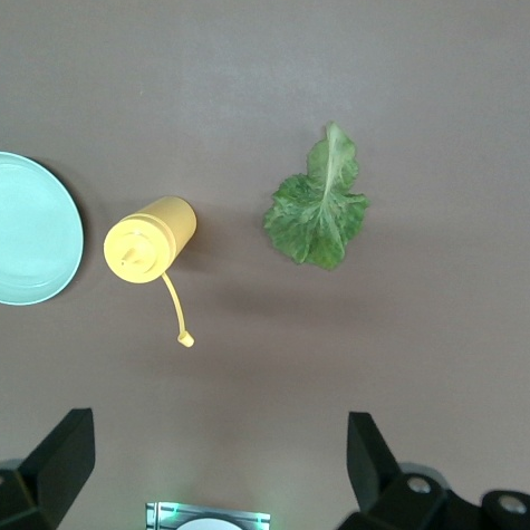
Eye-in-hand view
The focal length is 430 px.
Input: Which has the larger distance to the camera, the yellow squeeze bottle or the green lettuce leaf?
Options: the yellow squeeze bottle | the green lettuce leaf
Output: the green lettuce leaf
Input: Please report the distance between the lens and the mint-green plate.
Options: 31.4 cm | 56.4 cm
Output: 56.4 cm
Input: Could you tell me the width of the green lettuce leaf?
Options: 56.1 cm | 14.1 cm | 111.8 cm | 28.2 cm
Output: 14.1 cm
